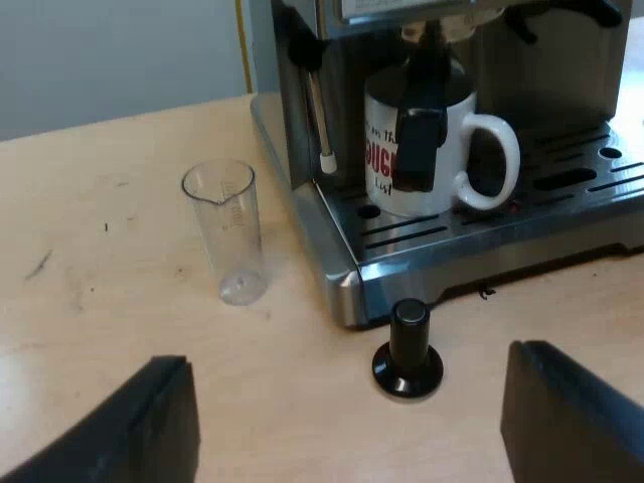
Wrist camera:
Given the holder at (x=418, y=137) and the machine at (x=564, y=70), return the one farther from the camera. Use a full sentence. As for the holder at (x=418, y=137) and the machine at (x=564, y=70), the farther away is the machine.
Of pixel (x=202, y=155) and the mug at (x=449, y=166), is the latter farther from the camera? No
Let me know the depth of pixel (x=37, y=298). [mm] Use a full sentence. Relative to the camera, pixel (x=37, y=298) sits at a depth of 508 millimetres.
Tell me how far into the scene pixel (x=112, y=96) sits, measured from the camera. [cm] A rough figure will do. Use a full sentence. Relative to the camera, pixel (x=112, y=96) sits at a depth of 109 centimetres.
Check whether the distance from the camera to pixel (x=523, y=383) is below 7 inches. Yes
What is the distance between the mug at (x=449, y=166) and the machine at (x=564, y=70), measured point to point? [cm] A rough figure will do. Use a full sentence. The real-world distance between the mug at (x=449, y=166) and the machine at (x=564, y=70) is approximately 17 centimetres.
